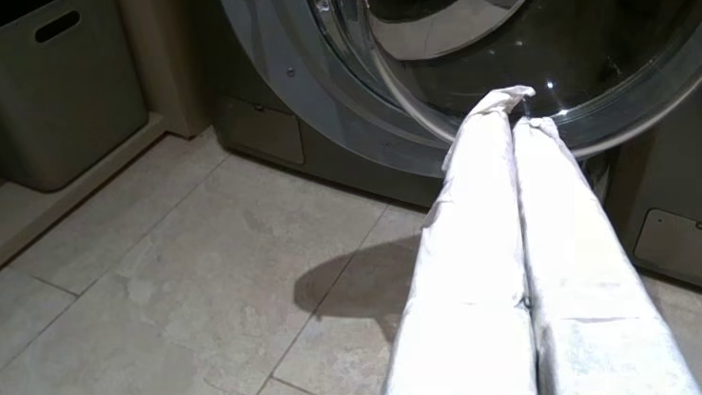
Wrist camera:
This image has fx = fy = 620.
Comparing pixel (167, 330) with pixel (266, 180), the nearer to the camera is pixel (167, 330).
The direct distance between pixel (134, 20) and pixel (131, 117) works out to 18.9 cm.
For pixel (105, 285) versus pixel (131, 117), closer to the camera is pixel (105, 285).
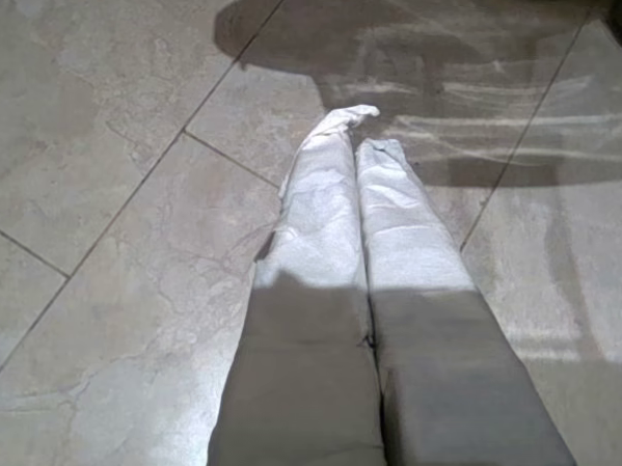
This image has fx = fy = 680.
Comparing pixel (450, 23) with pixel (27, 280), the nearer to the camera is pixel (27, 280).
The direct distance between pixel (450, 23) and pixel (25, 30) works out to 52.3 cm.
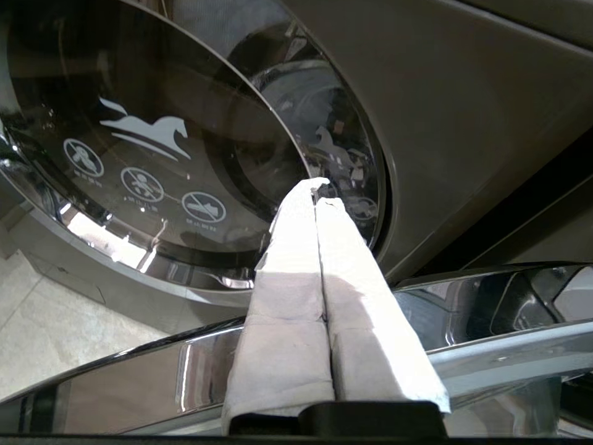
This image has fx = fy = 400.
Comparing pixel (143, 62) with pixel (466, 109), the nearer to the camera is pixel (466, 109).
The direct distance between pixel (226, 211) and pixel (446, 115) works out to 26.8 cm.
